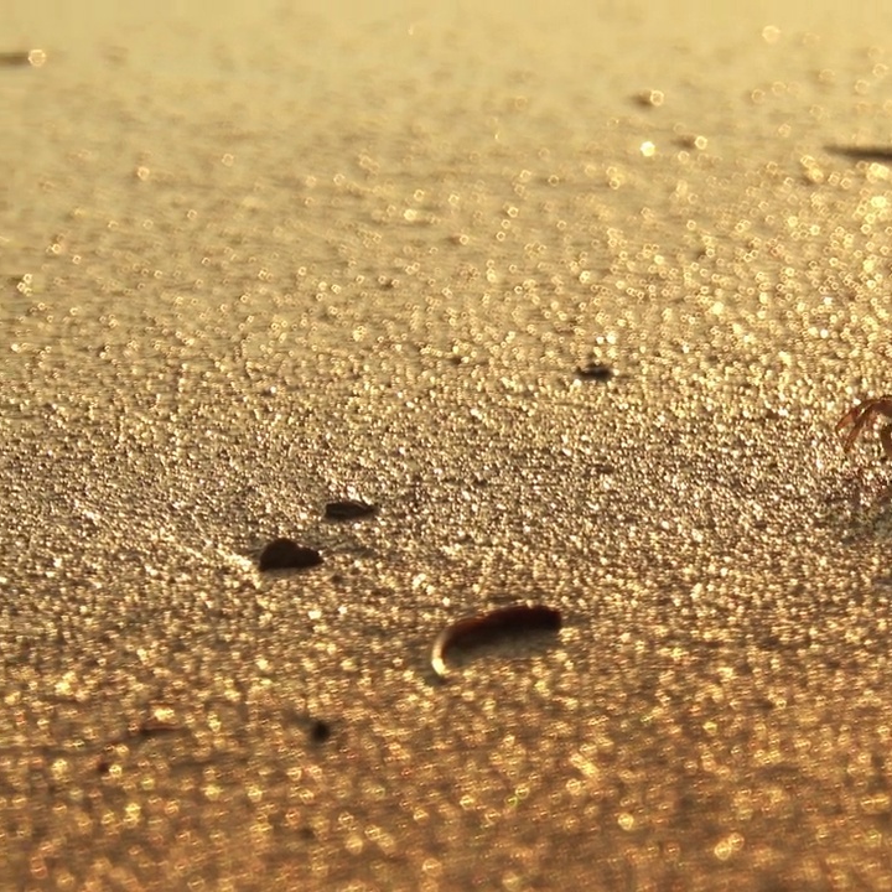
- How far is the elongated shell fragment located at (491, 631) from me, looking through this camera? Measure in metres. Number only.
= 0.715
- How far is the spot at (647, 524) from me, looking through this camera? Measure in metres. Number only.
= 0.769
- How far is the spot at (332, 320) from me, looking through this camera? Measure in metres. Number only.
= 0.924
